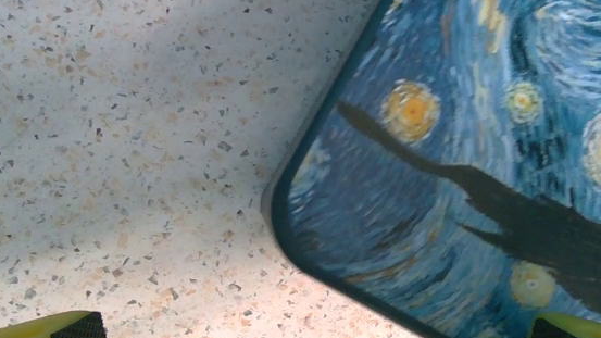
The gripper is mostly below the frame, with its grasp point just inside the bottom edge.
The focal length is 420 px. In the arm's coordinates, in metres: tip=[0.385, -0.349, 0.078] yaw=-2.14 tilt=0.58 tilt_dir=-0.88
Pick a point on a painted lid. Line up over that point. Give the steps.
Painted lid: pixel (502, 137)
Where the gripper would land: (277, 284)
Gap right in the picture ≈ 0.047 m
Gap up in the picture ≈ 0.045 m
Picture right, in the arm's axes = (cos(yaw), sin(yaw)) = (cos(-2.14), sin(-2.14)) = (-0.539, -0.842)
Picture up, in the arm's axes = (-sin(yaw), cos(yaw)) = (0.842, -0.539)
Move = gap right × picture right + gap up × picture up = 0.047 × (-0.539, -0.842) + 0.045 × (0.842, -0.539) = (0.013, -0.064) m
New position = tip + move = (0.385, -0.349) + (0.013, -0.064) = (0.398, -0.413) m
Length of the move = √(0.013² + (-0.064)²) = 0.065 m
Lined up already (within 0.02 m)? 0.065 ≥ 0.02, so no
